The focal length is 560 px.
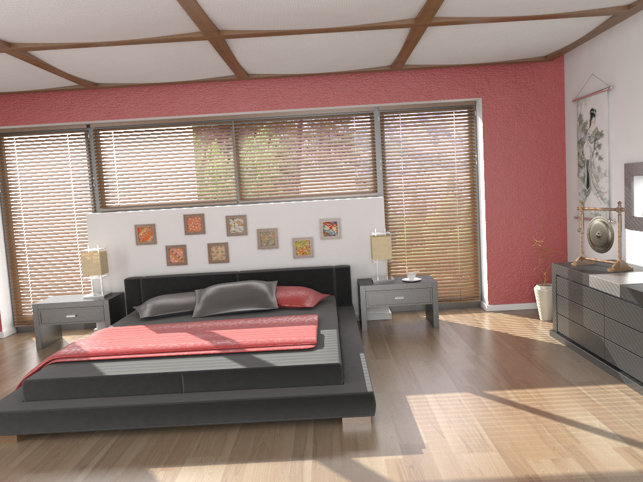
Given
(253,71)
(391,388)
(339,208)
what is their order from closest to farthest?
(391,388) → (253,71) → (339,208)

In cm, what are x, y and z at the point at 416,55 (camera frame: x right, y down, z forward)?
(79, -153, 461)

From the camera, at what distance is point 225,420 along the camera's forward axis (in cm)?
306

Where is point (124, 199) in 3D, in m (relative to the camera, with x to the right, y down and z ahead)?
(-2.00, -0.42, 5.66)

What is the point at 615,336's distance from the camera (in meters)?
3.55

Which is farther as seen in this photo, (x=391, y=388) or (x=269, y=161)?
(x=269, y=161)

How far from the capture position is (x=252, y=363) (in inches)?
129

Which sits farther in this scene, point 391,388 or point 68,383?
point 391,388

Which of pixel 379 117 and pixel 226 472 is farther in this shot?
pixel 379 117

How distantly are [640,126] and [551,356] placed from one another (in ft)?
6.00

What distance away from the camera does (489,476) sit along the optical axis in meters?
2.46

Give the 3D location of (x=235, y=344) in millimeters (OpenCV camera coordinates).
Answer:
(-551, 660, 3556)

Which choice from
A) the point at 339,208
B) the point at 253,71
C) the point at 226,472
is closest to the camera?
the point at 226,472

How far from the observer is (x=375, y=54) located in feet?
14.5

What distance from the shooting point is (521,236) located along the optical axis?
5.50 m

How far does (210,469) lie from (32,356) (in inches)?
117

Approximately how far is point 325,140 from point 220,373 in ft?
10.1

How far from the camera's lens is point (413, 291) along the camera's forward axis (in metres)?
5.02

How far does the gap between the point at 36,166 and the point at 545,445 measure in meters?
5.25

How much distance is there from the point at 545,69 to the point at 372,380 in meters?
3.54

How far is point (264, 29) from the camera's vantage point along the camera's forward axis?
144 inches

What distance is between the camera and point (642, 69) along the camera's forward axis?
4.06m

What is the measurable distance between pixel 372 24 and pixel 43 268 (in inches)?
165
